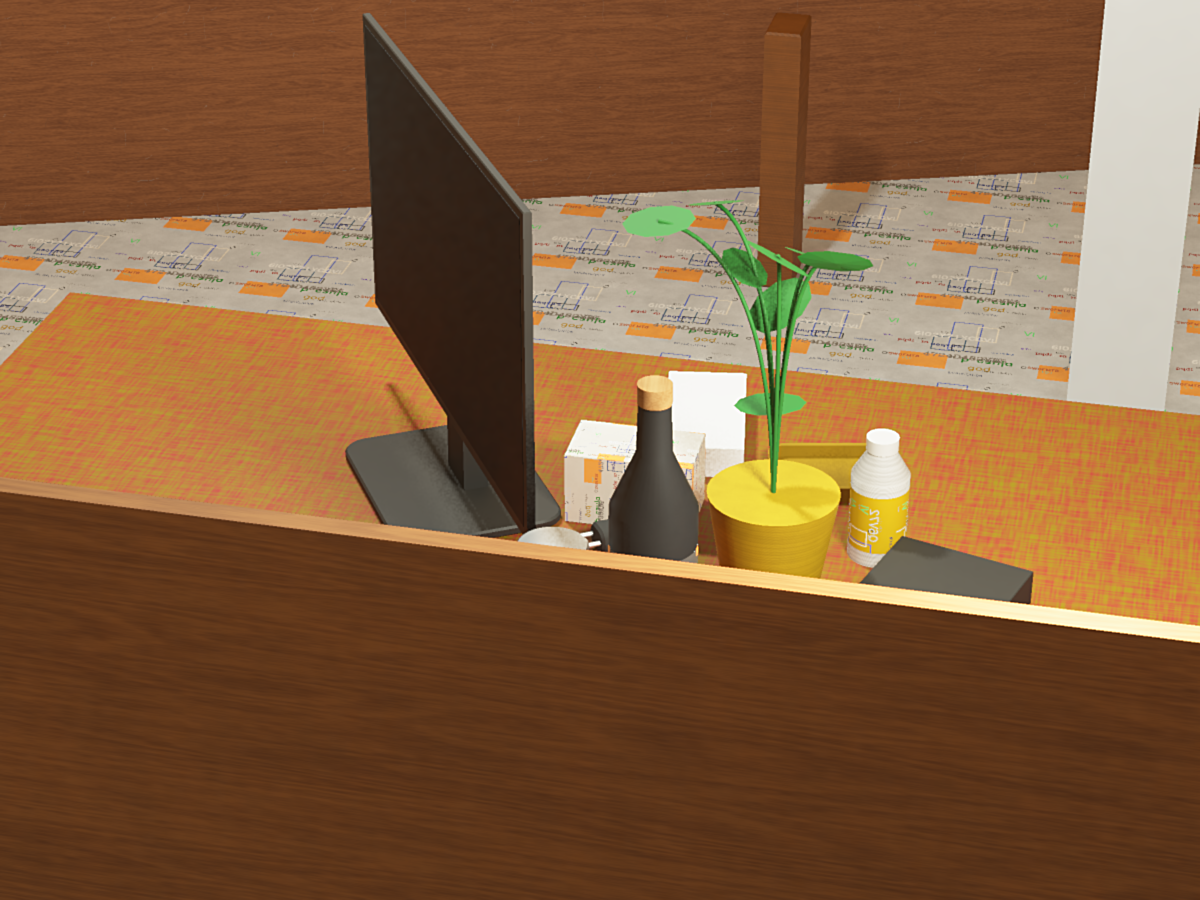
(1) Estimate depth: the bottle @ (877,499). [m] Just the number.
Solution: 2.48
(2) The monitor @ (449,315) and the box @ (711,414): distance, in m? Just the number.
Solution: 0.33
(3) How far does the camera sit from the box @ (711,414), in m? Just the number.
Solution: 2.71
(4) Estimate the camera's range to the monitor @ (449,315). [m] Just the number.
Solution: 2.52
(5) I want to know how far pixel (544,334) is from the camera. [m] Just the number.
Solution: 4.92
